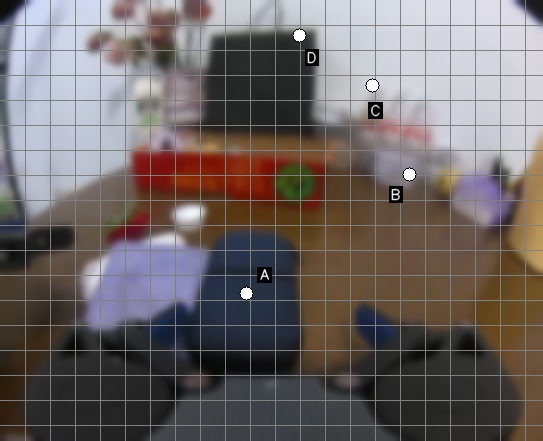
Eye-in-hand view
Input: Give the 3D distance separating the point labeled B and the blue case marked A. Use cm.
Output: 49.3
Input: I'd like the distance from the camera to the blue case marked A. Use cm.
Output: 16.0
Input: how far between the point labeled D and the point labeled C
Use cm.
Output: 21.7
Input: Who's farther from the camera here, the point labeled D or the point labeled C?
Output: point labeled C
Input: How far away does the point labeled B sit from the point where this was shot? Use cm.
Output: 50.3
